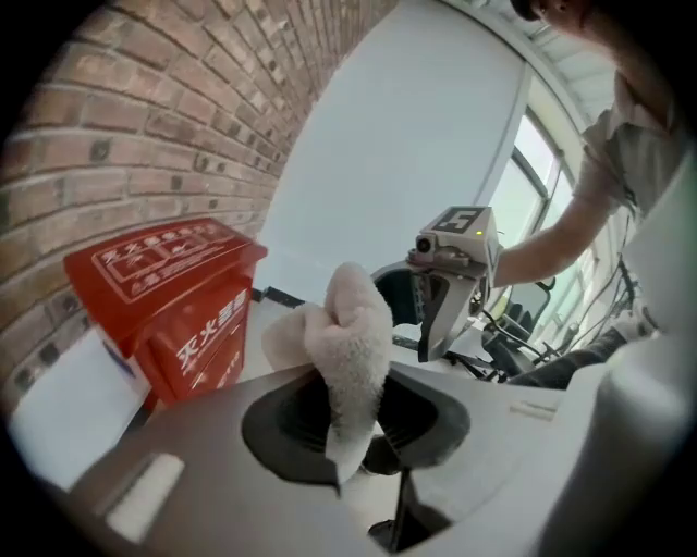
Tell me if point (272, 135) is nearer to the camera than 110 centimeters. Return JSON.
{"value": true}
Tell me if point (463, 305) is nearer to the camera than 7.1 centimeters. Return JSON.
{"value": false}
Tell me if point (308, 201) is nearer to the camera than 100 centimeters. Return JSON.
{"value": true}
